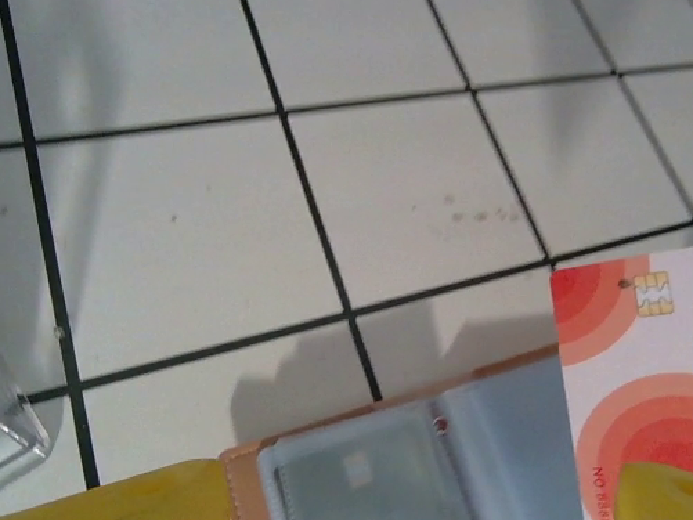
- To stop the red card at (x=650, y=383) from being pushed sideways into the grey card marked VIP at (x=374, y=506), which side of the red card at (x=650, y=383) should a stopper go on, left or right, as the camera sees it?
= left
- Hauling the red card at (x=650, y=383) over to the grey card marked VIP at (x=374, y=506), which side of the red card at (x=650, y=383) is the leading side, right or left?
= left
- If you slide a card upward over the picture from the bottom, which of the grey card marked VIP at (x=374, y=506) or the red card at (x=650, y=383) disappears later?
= the red card
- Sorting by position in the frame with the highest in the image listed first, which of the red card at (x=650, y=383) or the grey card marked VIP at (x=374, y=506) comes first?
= the red card
